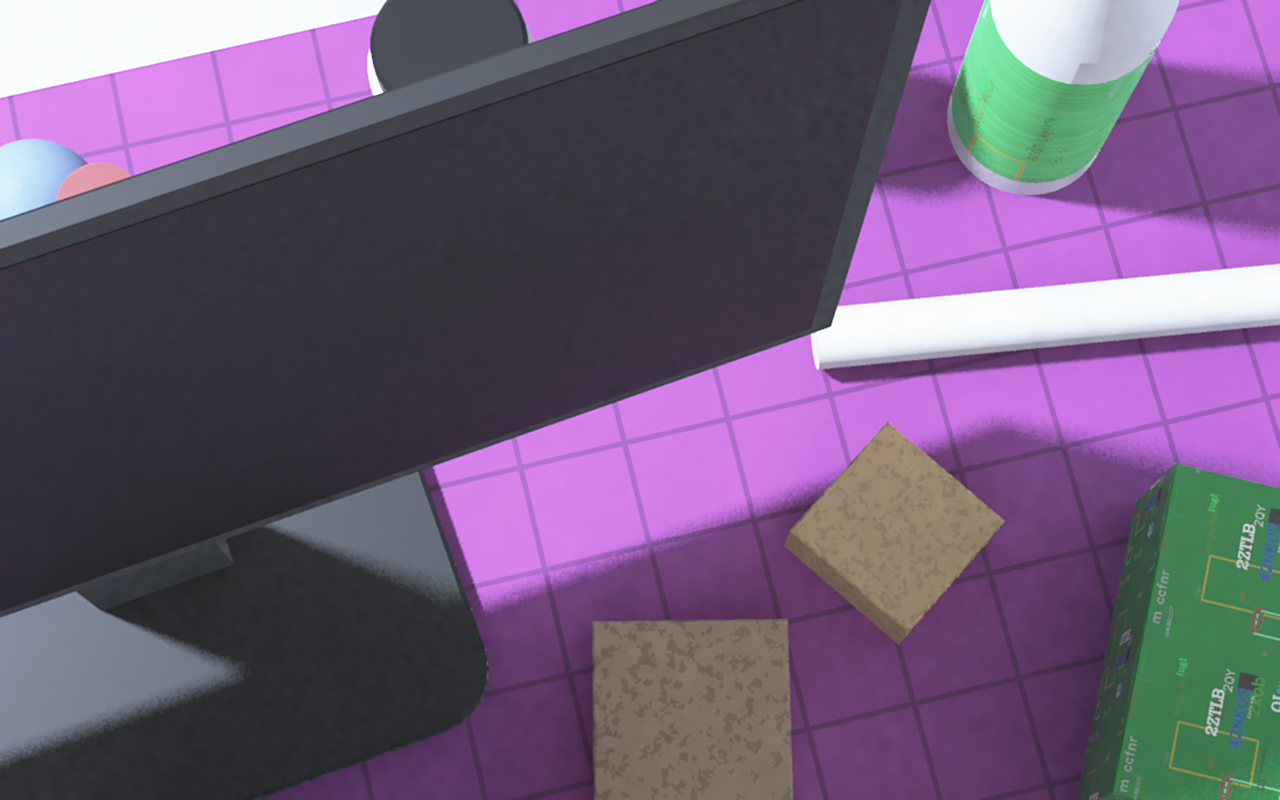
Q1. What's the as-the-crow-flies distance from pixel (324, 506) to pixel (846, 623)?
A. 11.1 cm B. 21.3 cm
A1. B.

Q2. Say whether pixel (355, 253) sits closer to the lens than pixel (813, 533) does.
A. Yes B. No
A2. A.

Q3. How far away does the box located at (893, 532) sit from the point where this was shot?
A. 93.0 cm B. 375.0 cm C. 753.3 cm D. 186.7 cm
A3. A.

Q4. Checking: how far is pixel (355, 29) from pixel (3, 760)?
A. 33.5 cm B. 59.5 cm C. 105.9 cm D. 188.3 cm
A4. A.

